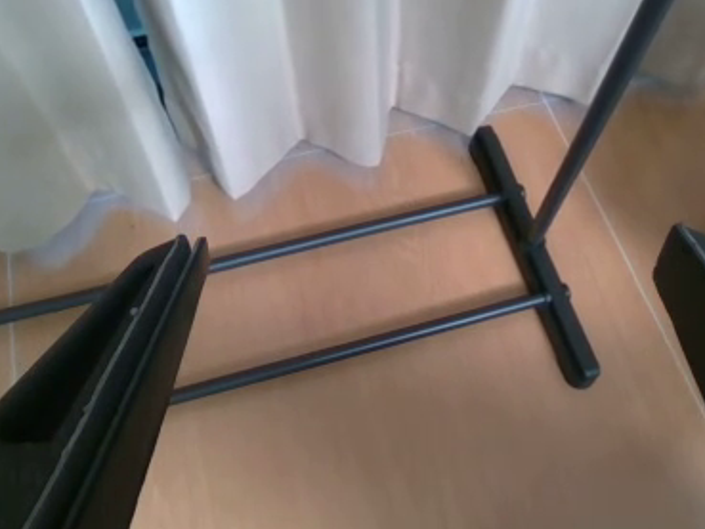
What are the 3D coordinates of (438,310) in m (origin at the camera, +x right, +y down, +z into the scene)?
(0.115, 0.060, 0.829)

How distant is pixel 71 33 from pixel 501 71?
52.8cm

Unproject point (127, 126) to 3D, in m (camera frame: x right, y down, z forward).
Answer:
(-0.248, -0.152, 0.707)

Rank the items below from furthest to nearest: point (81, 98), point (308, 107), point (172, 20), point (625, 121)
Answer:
point (625, 121) → point (308, 107) → point (81, 98) → point (172, 20)

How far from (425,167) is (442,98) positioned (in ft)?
0.342

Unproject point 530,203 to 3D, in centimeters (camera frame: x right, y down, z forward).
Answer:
(26.0, -9.0, 90.3)

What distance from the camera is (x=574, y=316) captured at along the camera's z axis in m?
0.789

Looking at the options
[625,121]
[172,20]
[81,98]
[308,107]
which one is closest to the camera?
[172,20]

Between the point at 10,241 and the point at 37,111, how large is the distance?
0.604 feet

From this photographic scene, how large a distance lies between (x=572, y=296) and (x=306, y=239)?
0.368 meters

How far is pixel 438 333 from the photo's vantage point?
0.803m

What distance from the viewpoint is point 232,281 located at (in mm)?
850

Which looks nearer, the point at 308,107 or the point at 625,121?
the point at 308,107

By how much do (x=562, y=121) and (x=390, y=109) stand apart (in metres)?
0.272

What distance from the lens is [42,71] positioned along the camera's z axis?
0.675 m

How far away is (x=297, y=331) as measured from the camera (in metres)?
0.815

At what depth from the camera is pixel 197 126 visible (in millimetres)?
739

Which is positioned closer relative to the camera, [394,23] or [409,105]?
[394,23]

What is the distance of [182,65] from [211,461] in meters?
0.445

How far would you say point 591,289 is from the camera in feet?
2.751

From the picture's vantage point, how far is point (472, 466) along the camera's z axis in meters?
0.736

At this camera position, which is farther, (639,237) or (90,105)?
(639,237)

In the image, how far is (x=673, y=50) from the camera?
921mm
